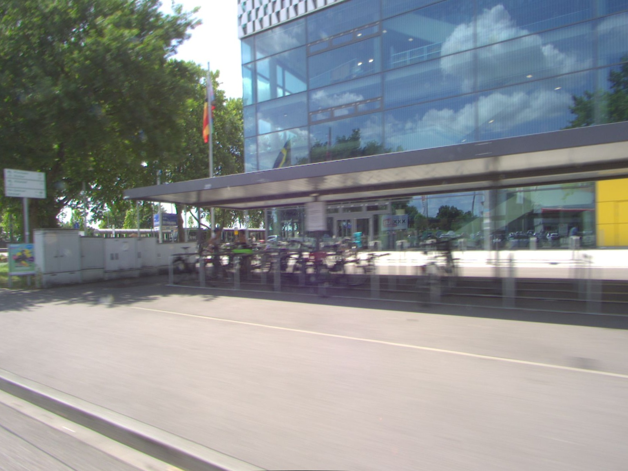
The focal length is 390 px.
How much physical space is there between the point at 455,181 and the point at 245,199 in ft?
18.9

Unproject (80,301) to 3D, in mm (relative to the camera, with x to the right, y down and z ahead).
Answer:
(-5145, 1387, 8263)

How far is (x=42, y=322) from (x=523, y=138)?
8224 millimetres

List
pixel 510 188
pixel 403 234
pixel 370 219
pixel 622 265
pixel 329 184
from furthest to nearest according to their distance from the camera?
pixel 403 234 → pixel 370 219 → pixel 622 265 → pixel 510 188 → pixel 329 184

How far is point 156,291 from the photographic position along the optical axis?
9.45 metres

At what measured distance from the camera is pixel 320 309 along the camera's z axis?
704 cm

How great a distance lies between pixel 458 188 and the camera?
1057 cm

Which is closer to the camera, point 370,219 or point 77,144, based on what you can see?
point 77,144

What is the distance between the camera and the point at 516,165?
22.9ft

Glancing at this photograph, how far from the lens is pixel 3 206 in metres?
30.0

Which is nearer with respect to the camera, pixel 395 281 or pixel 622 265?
pixel 395 281

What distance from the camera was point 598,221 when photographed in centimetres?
1928

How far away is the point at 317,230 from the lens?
1025cm

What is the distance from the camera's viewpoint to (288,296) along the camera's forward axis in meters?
8.60

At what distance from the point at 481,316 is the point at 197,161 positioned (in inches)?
1492

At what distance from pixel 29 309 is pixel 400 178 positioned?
803cm

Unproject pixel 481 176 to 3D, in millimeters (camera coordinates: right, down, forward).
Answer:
(3471, -1173, 8193)

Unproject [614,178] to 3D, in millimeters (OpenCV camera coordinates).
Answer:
(7014, -1268, 9312)

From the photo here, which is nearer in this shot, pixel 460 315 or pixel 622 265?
pixel 460 315

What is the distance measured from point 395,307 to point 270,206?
25.4 ft

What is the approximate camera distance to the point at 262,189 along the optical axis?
9.59 m

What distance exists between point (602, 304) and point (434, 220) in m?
28.3

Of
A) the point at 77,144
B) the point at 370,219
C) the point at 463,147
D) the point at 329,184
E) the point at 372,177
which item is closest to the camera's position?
the point at 463,147
